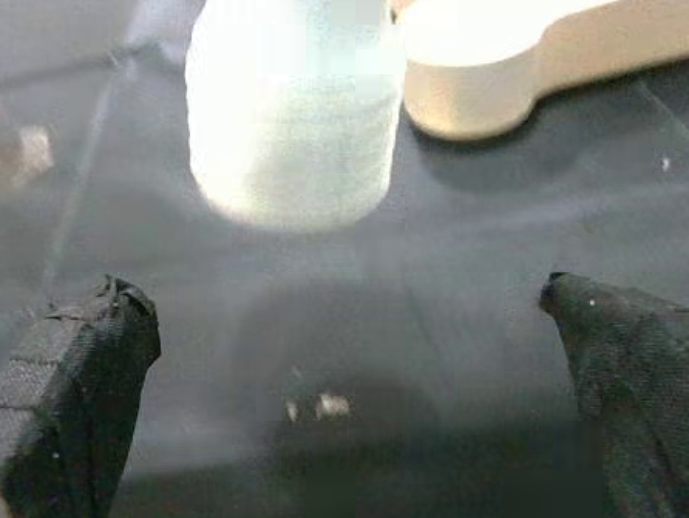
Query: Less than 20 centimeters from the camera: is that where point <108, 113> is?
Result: Nope
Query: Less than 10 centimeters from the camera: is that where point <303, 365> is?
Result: Nope
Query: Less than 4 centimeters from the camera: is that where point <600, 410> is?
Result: Nope
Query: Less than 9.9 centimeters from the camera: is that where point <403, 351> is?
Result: Nope
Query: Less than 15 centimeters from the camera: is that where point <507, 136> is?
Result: Nope
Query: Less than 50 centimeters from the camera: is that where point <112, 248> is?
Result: Yep
